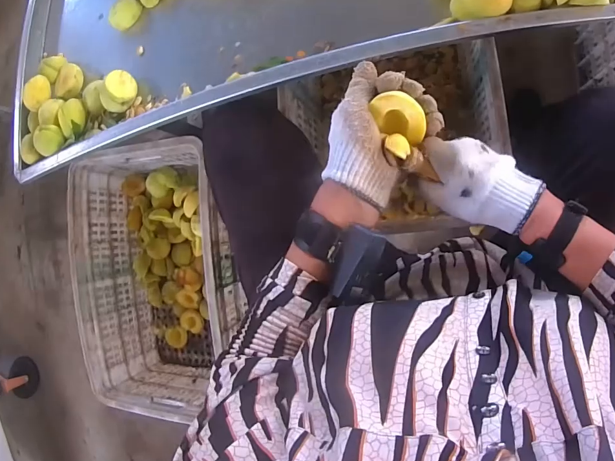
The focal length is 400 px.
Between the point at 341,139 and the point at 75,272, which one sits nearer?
the point at 341,139

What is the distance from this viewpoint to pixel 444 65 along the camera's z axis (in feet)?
2.44

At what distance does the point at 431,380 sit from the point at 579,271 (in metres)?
0.18

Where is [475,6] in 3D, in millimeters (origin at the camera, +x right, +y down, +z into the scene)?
(196, -273, 395)

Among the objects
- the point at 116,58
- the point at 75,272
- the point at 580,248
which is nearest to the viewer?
the point at 580,248

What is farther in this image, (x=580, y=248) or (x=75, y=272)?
(x=75, y=272)

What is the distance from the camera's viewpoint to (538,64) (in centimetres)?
74.2

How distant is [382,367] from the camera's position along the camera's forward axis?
272mm

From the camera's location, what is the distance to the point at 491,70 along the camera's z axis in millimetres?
543

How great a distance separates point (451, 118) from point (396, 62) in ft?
0.55

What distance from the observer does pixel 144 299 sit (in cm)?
95.4

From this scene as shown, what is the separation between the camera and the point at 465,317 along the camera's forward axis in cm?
32.0

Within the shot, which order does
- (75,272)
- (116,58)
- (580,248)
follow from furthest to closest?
(75,272) → (116,58) → (580,248)

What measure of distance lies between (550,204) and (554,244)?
1.54 inches

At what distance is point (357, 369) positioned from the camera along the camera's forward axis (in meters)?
0.28

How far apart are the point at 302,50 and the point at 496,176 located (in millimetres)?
299

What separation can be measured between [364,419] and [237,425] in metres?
0.10

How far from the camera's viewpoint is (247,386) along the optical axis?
1.069 feet

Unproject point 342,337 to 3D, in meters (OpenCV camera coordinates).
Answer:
(0.026, 0.085, 0.307)

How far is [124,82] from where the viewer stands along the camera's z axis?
0.52 m

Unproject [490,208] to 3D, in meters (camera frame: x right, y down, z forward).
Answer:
(0.169, -0.019, 0.340)

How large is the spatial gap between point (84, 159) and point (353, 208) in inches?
25.84
